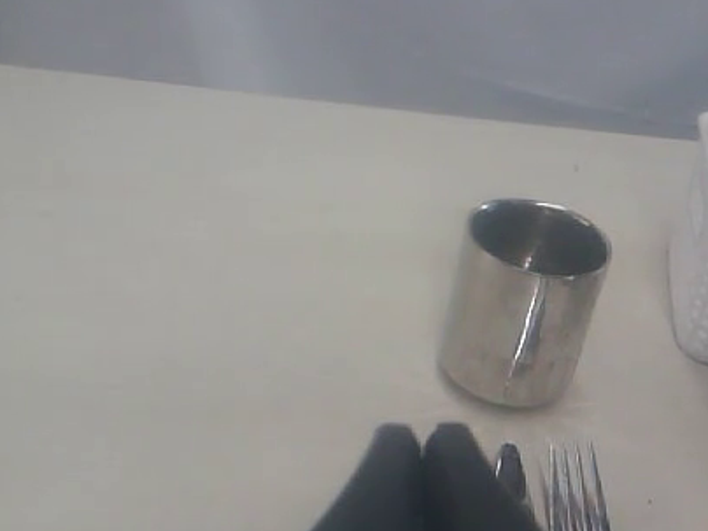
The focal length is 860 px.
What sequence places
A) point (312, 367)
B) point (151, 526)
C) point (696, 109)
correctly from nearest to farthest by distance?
1. point (151, 526)
2. point (312, 367)
3. point (696, 109)

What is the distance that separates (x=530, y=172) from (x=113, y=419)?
0.377 m

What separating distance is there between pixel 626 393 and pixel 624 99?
1.680 feet

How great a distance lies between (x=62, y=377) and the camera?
15.76 inches

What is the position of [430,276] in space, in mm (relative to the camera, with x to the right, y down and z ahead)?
(45, 6, 501)

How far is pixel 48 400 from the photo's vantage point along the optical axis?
1.275 feet

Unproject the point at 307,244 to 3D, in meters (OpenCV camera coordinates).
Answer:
(-0.027, -0.012, 0.517)

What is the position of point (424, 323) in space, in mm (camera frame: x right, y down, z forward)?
(38, 31, 461)

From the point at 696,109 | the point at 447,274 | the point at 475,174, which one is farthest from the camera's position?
the point at 696,109

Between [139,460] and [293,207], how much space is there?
0.226m

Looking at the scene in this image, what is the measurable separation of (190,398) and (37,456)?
0.066m

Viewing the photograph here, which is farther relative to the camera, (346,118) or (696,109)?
(696,109)

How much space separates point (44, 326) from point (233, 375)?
95mm

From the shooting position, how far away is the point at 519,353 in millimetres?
384

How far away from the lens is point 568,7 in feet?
2.678

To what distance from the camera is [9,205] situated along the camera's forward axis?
1.702 ft

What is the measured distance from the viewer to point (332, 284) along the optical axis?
48.3cm

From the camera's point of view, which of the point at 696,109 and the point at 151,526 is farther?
the point at 696,109

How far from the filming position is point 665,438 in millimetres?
403

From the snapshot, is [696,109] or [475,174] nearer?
[475,174]

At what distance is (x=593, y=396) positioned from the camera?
16.66 inches

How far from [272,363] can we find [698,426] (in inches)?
8.33

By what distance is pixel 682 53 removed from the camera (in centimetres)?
83.3
